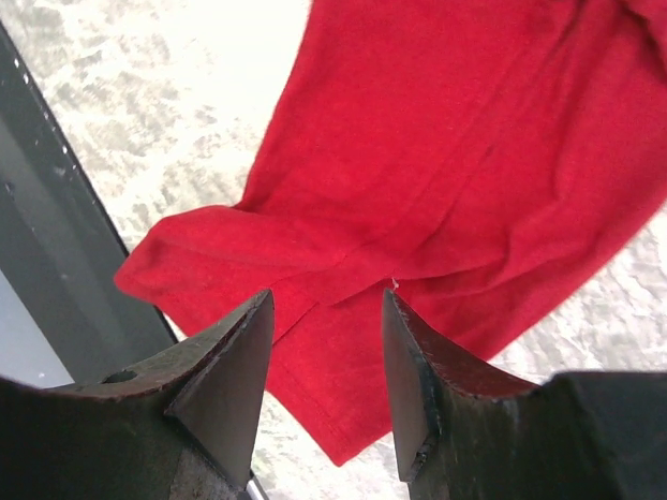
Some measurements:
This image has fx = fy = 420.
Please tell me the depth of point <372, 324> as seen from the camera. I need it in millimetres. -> Roughly 301mm
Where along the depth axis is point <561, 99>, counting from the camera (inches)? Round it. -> Roughly 9in
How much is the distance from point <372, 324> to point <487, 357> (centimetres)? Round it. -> Roughly 8cm
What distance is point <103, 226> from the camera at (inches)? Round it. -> Roughly 13in
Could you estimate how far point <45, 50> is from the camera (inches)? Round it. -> Roughly 11in
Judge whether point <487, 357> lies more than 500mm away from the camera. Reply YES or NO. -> NO
